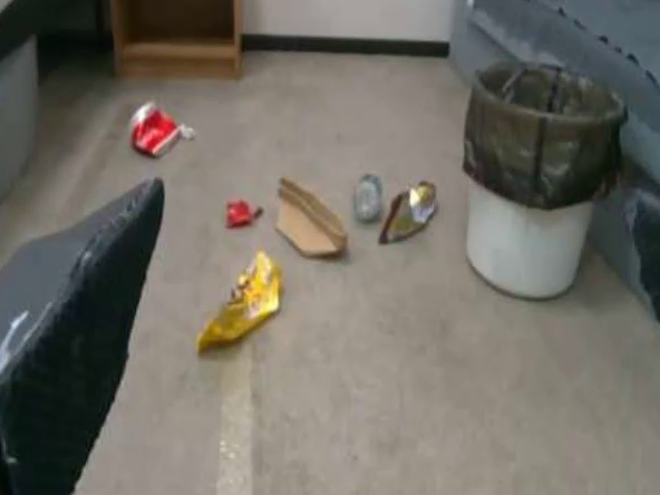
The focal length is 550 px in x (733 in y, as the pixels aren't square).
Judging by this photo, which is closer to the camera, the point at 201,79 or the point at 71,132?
the point at 71,132

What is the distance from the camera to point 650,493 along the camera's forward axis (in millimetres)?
680

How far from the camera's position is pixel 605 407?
0.78 meters

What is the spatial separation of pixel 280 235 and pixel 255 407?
369 mm

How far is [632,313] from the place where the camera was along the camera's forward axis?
95.2 cm

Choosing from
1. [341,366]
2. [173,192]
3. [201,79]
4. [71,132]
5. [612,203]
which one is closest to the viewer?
[341,366]

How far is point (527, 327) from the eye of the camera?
0.91 metres

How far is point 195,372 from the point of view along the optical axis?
2.549 feet

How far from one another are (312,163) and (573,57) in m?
0.61

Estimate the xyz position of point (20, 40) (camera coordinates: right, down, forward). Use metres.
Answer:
(-0.695, -0.348, 1.194)

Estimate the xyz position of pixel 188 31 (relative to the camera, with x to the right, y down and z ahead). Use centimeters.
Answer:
(-50.4, -57.7, 191.2)

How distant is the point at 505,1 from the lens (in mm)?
1478

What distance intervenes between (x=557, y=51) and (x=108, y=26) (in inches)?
57.92

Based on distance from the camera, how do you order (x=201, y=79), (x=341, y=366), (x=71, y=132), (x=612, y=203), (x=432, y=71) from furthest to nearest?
(x=432, y=71)
(x=201, y=79)
(x=71, y=132)
(x=612, y=203)
(x=341, y=366)

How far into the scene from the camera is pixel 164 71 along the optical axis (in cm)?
175.4

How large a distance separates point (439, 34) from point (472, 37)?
33.9cm

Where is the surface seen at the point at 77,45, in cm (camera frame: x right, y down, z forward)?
(-89.1, -53.5, 188.4)

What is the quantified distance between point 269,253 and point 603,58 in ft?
2.29

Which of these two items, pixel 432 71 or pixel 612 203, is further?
pixel 432 71

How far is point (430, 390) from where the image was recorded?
787 mm

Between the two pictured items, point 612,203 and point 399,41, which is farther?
point 399,41

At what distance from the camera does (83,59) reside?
71.41 inches

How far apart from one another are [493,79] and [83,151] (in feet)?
3.07
